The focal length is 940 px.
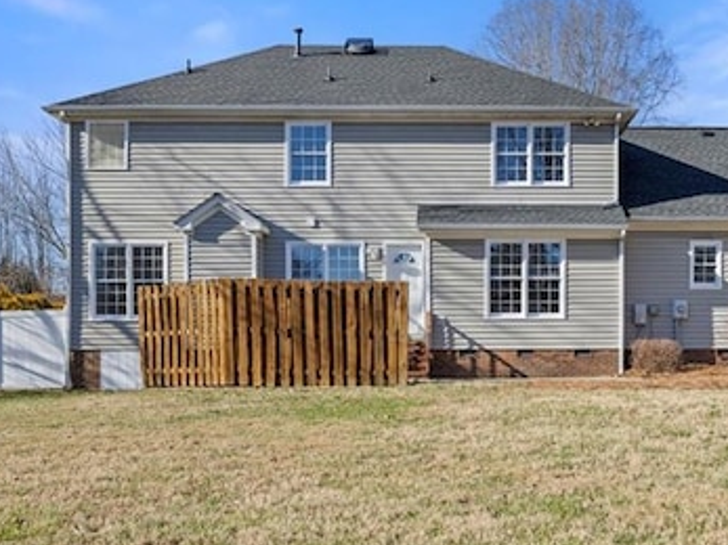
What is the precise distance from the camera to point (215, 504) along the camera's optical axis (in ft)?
23.7

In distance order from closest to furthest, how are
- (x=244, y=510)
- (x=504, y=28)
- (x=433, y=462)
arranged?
(x=244, y=510), (x=433, y=462), (x=504, y=28)

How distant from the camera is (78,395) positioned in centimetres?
1731

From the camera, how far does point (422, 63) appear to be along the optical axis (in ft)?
68.0

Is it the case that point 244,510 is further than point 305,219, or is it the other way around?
point 305,219

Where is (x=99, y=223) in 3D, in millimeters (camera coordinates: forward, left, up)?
(19417, 5192, 1002)

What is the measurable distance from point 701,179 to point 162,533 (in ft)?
54.0

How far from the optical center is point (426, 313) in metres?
18.4

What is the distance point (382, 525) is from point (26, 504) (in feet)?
9.29

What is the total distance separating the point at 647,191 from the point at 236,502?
14381 millimetres

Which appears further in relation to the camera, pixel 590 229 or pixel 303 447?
pixel 590 229

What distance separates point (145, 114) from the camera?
62.7 ft

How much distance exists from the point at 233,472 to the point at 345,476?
102cm

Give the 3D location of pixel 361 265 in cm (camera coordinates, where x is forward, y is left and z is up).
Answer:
(1900, 2, 16)

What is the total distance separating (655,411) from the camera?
38.9 feet

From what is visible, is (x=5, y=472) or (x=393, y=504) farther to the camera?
(x=5, y=472)

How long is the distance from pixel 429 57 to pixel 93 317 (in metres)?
9.04

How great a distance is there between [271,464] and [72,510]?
2.06 meters

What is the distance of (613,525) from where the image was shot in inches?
244

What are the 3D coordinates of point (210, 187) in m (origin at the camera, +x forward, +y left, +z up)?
(19.22, 3.02, 1.71)

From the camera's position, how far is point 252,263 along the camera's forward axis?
1896 cm

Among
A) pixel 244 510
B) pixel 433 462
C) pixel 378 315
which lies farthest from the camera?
pixel 378 315

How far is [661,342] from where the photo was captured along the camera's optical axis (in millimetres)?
17804
